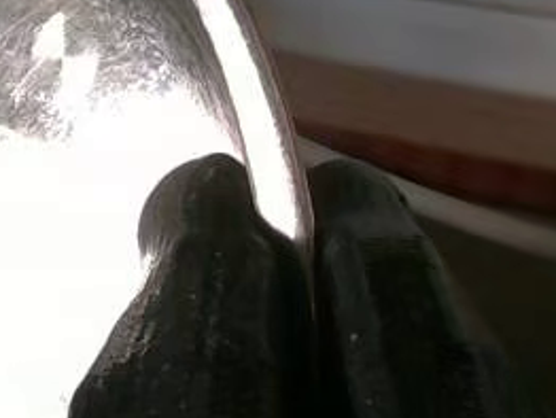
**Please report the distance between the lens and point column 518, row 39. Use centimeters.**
roughly 37.8 centimeters

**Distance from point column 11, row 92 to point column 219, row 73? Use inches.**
roughly 2.6 inches

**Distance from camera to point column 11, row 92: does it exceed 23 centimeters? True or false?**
false

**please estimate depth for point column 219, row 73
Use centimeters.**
roughly 8.8 centimeters

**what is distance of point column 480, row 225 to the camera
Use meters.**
roughly 0.315 meters

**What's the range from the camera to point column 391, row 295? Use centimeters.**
roughly 7.0 centimeters

